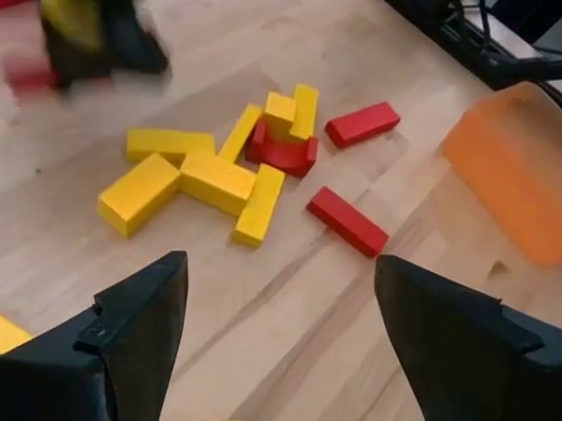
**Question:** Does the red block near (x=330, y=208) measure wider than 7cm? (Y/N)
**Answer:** N

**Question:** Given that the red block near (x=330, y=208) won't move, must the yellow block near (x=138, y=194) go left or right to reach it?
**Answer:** right

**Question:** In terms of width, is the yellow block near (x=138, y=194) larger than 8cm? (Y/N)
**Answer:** N

